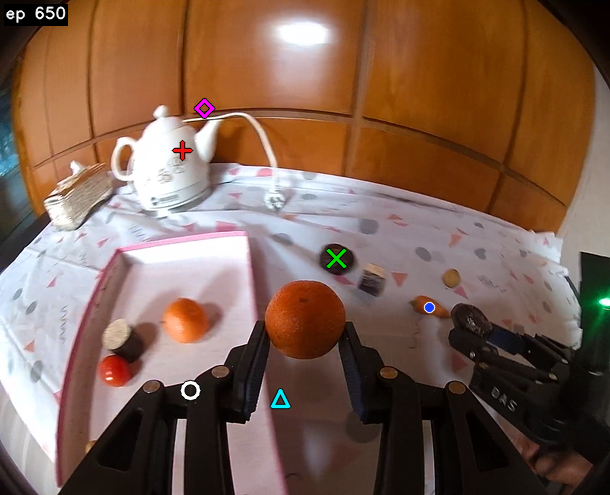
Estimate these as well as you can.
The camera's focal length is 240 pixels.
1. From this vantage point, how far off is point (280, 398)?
Maybe 16.3cm.
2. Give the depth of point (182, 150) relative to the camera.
About 32.0cm.
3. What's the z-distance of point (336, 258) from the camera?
The camera is 27.0cm from point (336, 258).
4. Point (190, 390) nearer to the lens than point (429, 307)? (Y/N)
Y
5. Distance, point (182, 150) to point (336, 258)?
The distance is about 30.7cm.
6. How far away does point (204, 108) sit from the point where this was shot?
39.6cm from the camera.
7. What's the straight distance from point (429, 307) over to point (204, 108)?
My estimate is 55.6cm.
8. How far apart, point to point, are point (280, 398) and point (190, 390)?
Approximately 11.4cm.
